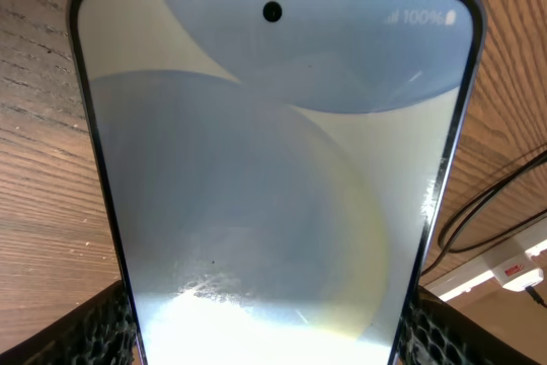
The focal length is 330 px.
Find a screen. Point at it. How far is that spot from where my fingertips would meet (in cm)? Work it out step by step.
Where the fingertips would meet: at (271, 299), depth ≈ 9.5 cm
Screen: at (274, 183), depth ≈ 7.1 cm
Forward = object depth - fingertip depth = 7.1 - 9.5 = -2.4 cm
Right of the fingertips ≈ 0.1 cm
Down from the fingertips ≈ -3.4 cm
Distance = √(forward² + right² + down²) = √((-2.4)² + 0.1² + (-3.4)²) = 4.2 cm
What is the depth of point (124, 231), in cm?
7.7
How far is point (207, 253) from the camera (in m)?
0.079
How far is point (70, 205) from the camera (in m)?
0.164
